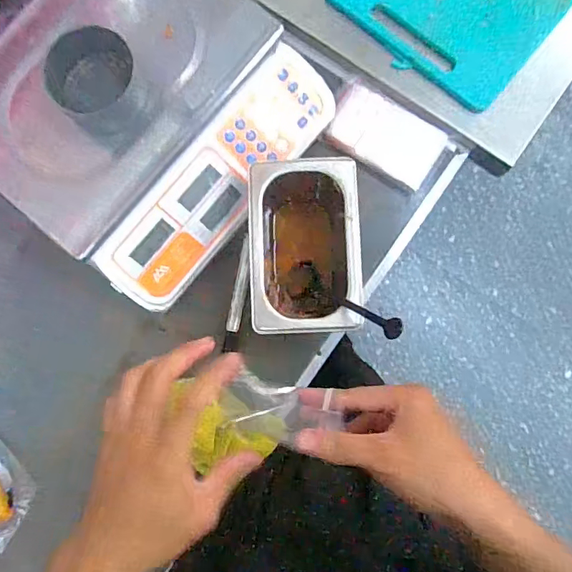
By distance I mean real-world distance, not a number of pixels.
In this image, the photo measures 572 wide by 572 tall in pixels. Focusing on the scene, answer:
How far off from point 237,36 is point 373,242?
27.5 cm

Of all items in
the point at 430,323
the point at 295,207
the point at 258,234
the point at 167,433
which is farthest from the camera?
the point at 430,323

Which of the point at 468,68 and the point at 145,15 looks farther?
the point at 468,68

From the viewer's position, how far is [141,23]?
1.661 feet

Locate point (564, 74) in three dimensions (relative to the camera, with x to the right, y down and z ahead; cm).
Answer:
(33.0, -25.1, 58.3)

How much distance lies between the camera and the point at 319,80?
54.7cm

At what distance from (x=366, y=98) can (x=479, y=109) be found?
0.134m

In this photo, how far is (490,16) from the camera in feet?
1.898

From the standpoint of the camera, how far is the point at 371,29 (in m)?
0.592

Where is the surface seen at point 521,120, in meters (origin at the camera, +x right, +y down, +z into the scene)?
(0.278, -0.196, 0.579)

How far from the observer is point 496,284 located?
61.5cm

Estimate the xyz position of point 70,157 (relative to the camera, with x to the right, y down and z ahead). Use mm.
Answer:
(-225, -135, 500)

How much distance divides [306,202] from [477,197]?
0.235 m

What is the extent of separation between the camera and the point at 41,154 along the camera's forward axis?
0.500 m

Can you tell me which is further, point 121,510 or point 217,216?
point 217,216

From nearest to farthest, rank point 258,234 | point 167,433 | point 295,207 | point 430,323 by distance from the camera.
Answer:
1. point 167,433
2. point 258,234
3. point 295,207
4. point 430,323

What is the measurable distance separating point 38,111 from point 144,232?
0.537 feet

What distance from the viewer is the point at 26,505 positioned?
548mm

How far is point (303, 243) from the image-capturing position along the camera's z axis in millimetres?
568

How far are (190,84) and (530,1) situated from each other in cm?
41.5

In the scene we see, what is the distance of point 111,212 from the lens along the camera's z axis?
50.0cm

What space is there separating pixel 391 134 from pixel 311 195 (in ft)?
0.419

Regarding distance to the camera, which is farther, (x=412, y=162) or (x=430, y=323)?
(x=430, y=323)
